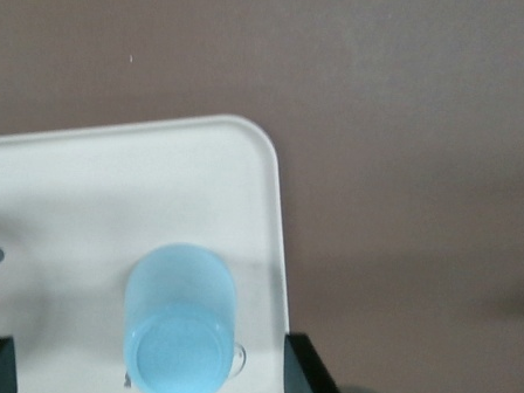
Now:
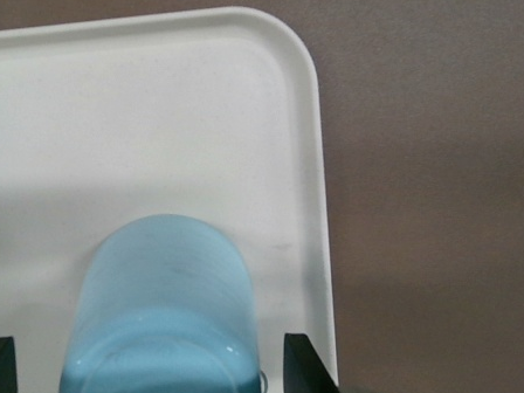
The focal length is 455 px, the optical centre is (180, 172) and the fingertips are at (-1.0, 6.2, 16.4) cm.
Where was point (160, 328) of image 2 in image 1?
[178, 309]
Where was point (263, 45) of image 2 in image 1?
[244, 136]
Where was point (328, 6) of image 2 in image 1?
[286, 111]
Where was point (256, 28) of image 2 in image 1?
[239, 127]
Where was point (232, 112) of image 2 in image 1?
[223, 179]
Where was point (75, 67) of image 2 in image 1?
[122, 150]
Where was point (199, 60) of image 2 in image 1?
[202, 146]
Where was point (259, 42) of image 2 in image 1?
[241, 134]
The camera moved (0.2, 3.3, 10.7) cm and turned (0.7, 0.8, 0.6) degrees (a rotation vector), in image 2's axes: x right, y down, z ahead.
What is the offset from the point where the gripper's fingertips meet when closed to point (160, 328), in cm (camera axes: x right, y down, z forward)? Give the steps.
In image 1: (178, 309)
Lens distortion: small
Corrected for the turn = (178, 309) rotated by (-0.7, -0.8, -0.6) degrees = (173, 315)
Shift in x = 173 − 160 = 13 px
Pixels from centre = 173 − 180 = -7 px
Depth = (focal length × move right − pixels from centre × move ahead) ÷ shift = (455 × 0.2 − (-7) × 10.7) ÷ 13 = (91 − (-74.9)) ÷ 13 = 165.9 ÷ 13 = 12.8 cm
Right of the camera = (x − centre x) × depth ÷ focal length = (160 − 180) × 12.8 ÷ 455 = -0.6 cm
Down from the camera = (y − centre y) × depth ÷ focal length = (328 − 172) × 12.8 ÷ 455 = 4.4 cm
Offset = (right, down, depth) − fingertips = (-0.6, 4.4, 12.8) − (-1.0, 6.2, 16.4) = (0.4, -1.8, -3.6) cm
Would closing now pinch that exact spot? no
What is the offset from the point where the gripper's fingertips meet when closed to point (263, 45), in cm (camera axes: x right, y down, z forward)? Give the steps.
In image 1: (244, 136)
Lens distortion: small
Corrected for the turn = (244, 136) rotated by (-0.7, -0.8, -0.6) degrees = (237, 141)
Shift in y = 141 − 45 = 96 px
Pixels from centre = 141 − 172 = -31 px
Depth = (focal length × move down − pixels from centre × move ahead) ÷ shift = (455 × 3.3 − (-31) × 10.7) ÷ 96 = (1501.5 − (-331.7)) ÷ 96 = 1833.2 ÷ 96 = 19.1 cm
Right of the camera = (x − centre x) × depth ÷ focal length = (263 − 180) × 19.1 ÷ 455 = 3.5 cm
Down from the camera = (y − centre y) × depth ÷ focal length = (45 − 172) × 19.1 ÷ 455 = -5.3 cm
Offset = (right, down, depth) − fingertips = (3.5, -5.3, 19.1) − (-1.0, 6.2, 16.4) = (4.5, -11.5, 2.7) cm
Would closing now pinch that exact spot? no
